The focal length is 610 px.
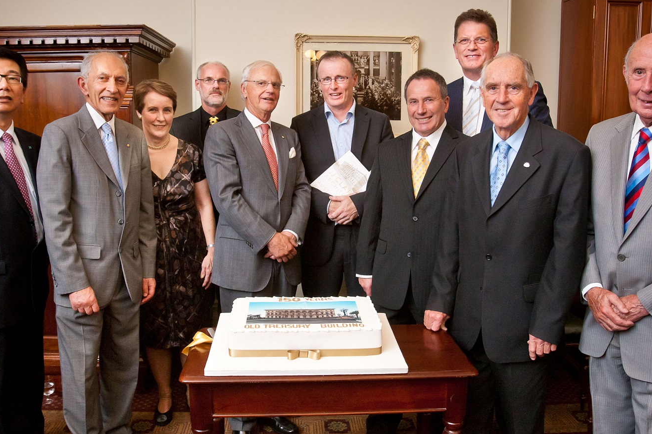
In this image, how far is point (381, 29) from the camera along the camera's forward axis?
14.4 feet

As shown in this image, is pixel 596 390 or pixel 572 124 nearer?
pixel 596 390

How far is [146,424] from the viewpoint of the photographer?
134 inches

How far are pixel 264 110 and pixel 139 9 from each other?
2212mm

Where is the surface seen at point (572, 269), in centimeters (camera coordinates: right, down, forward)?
(89, 19, 216)

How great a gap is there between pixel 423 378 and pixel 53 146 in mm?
1786

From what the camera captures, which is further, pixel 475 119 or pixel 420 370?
pixel 475 119

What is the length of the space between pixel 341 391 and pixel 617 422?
43.9 inches

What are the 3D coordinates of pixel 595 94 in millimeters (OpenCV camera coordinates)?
(1876, -848, 4210)

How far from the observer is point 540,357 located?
89.9 inches

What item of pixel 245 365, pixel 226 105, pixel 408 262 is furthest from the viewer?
pixel 226 105

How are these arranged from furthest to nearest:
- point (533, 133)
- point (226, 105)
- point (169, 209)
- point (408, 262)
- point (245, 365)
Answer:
point (226, 105) → point (169, 209) → point (408, 262) → point (533, 133) → point (245, 365)

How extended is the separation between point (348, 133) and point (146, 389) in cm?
213

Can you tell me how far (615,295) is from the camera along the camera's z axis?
211cm

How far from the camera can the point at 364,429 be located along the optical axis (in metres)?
3.32

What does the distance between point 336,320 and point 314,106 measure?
275 centimetres

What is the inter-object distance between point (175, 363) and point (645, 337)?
290cm

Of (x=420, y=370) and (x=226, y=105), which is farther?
(x=226, y=105)

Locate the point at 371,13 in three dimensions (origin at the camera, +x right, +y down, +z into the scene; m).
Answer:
(0.33, -1.46, 4.39)

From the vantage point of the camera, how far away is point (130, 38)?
12.6 ft

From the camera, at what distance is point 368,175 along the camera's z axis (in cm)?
314

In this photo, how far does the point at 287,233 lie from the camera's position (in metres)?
3.09

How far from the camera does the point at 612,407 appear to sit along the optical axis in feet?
7.32
